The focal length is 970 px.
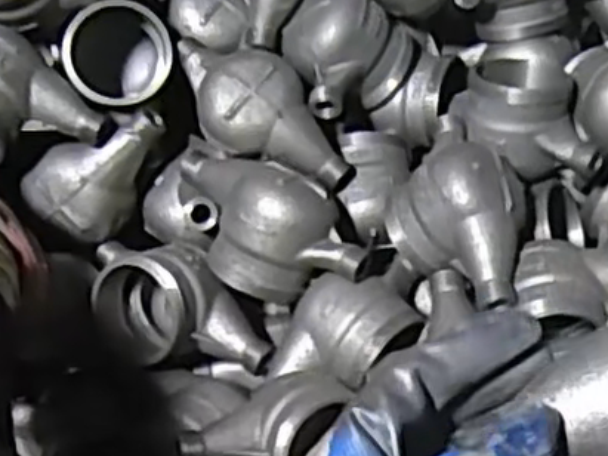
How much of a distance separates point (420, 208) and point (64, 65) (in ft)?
0.918

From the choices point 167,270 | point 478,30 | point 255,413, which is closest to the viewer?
point 255,413

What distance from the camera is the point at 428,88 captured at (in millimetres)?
750

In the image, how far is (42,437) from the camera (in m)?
0.723

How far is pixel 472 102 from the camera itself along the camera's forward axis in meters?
0.732

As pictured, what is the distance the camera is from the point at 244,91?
0.708 metres

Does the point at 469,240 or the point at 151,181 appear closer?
the point at 469,240

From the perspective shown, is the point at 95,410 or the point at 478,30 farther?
the point at 478,30

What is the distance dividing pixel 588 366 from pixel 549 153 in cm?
40.2

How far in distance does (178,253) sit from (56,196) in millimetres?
100

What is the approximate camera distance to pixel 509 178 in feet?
2.230

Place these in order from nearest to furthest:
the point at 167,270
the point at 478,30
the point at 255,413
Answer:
the point at 255,413
the point at 167,270
the point at 478,30

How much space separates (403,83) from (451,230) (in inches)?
5.93

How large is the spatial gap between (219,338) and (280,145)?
14.5 centimetres

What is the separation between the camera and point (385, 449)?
319mm

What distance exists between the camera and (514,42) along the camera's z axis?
0.786m

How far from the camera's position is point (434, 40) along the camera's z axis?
2.622 ft

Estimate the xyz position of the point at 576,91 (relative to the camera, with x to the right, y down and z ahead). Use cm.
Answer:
(20.8, -10.5, 73.4)

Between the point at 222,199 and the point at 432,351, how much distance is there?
39.5 centimetres

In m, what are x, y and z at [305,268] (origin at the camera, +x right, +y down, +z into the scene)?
(0.001, 0.028, 0.687)

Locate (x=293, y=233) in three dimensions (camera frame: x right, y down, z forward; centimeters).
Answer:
(-0.7, 0.4, 67.9)

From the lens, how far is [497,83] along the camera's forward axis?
720 mm
